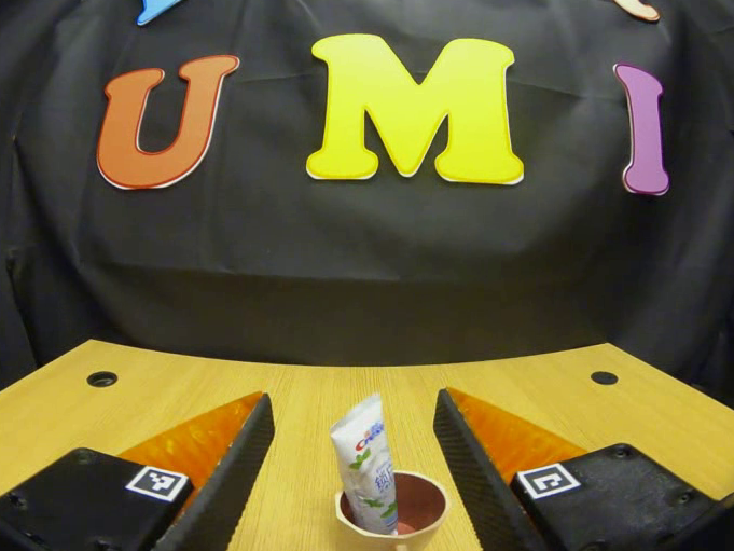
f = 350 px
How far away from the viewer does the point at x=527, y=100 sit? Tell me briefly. Somewhere near 456 mm.
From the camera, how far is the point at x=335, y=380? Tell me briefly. 490 mm.
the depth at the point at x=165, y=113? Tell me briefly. 460 mm from the camera.
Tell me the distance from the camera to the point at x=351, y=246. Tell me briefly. It's 494 mm away.
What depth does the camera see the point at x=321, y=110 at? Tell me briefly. 472 mm or so.
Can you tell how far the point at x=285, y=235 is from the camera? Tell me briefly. It's about 492 mm away.
